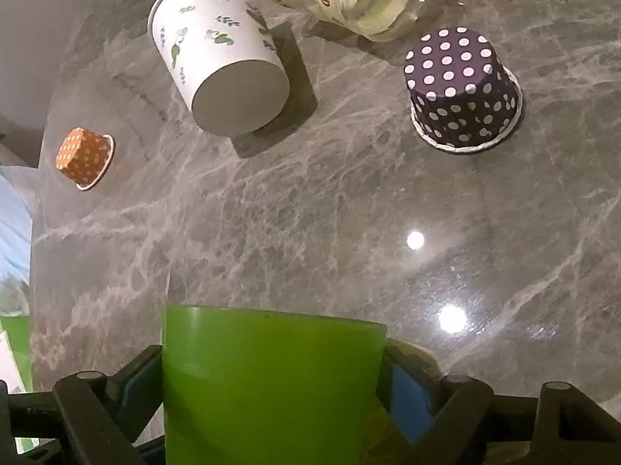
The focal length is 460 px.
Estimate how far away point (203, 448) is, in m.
0.109
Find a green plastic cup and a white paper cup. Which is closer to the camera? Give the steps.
Green plastic cup: pixel (269, 395), depth ≈ 10.4 cm
White paper cup: pixel (214, 42), depth ≈ 20.0 cm
Depths: 10.4 < 20.0
Answer: green plastic cup
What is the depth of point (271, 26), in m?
0.268
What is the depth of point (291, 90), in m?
0.236
